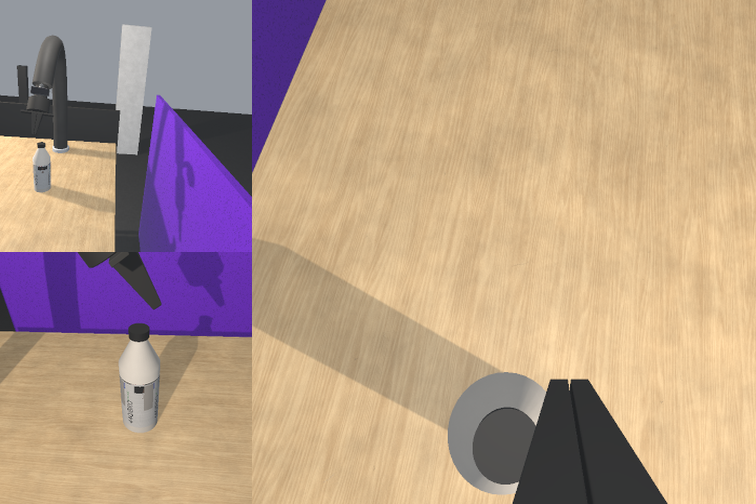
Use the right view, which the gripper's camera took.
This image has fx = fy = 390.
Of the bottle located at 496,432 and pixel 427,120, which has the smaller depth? The bottle located at 496,432
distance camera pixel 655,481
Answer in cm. 33.8cm
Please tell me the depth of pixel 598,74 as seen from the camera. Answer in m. 0.483m
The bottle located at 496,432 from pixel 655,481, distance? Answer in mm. 250mm
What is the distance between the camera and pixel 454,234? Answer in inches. 16.2in
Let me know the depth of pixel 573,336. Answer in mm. 378mm
